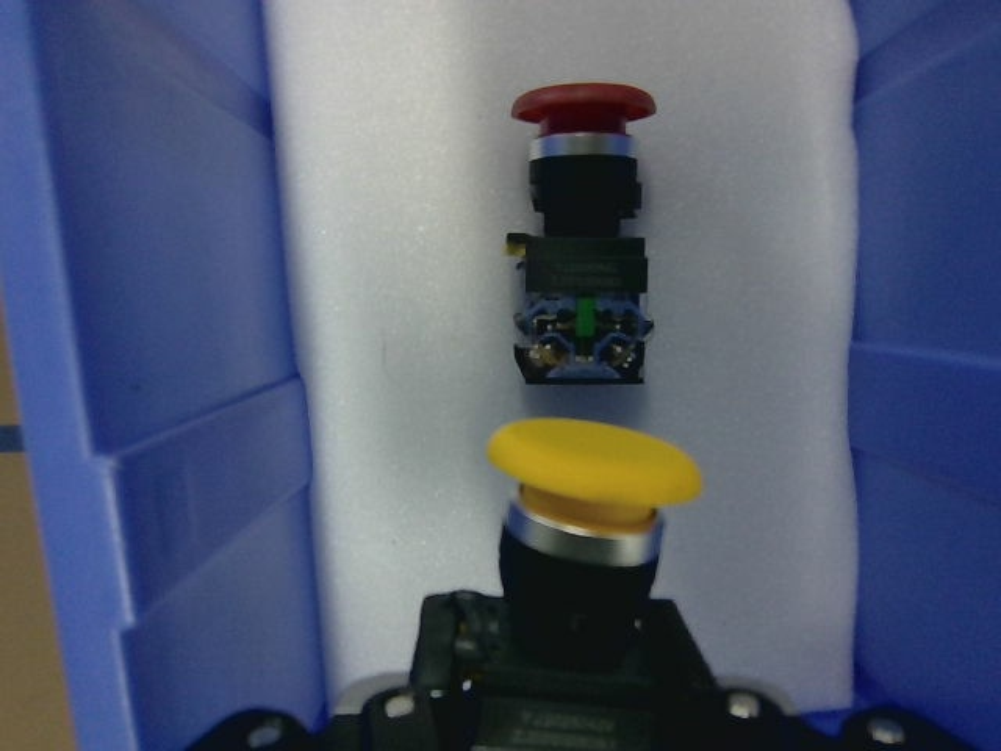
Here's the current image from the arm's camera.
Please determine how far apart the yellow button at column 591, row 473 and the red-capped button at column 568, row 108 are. Straight line: 10.1 cm.
